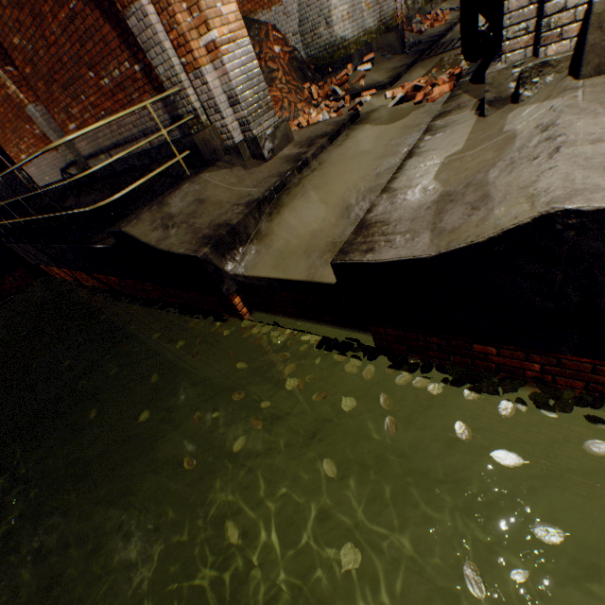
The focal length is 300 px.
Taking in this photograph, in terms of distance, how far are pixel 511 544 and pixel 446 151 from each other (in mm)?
4967

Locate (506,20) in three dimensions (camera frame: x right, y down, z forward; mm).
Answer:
(1751, -2425, 2600)

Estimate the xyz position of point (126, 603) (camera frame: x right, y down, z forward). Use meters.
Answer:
(-3.37, 5.75, 5.78)

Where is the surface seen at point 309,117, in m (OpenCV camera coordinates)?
(0.16, -4.15, 6.80)

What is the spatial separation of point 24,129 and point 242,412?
9.49 meters

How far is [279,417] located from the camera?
20.7ft

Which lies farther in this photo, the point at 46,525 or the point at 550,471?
the point at 46,525

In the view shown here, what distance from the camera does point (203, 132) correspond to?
180 inches

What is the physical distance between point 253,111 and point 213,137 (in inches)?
29.3

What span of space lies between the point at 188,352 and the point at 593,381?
677 centimetres

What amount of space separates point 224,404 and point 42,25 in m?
8.02

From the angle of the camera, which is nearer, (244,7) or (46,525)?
(46,525)

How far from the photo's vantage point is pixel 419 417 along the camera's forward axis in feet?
11.6

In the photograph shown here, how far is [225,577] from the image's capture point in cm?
544

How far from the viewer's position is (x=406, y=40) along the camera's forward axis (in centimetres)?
920

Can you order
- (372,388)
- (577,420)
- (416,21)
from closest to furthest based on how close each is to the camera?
1. (577,420)
2. (372,388)
3. (416,21)

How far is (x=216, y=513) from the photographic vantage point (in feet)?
20.2

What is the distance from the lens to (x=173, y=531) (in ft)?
20.9

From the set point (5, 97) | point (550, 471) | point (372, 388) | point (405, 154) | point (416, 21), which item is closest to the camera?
point (550, 471)

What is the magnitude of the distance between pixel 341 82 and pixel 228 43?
4454 mm

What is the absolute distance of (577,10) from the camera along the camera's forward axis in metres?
2.29

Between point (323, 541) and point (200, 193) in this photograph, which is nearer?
point (200, 193)

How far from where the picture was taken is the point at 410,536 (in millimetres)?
4602
